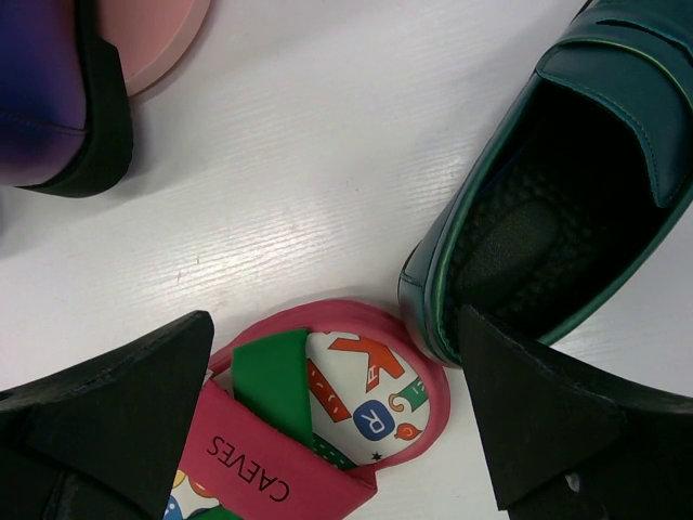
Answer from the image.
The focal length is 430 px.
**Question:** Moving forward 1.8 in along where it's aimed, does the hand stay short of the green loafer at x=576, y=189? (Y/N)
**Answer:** Y

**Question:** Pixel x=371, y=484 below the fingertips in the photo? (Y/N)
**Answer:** Y.

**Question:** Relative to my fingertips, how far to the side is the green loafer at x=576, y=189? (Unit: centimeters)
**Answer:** Around 12.0 cm to the right.

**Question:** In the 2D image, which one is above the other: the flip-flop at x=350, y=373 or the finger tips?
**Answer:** The finger tips appear above the flip-flop at x=350, y=373 in the 2D image.

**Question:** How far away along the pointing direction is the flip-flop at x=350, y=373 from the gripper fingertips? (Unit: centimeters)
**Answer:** 2.5 cm more.

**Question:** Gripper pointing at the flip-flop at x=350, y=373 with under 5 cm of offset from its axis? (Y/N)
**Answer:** N

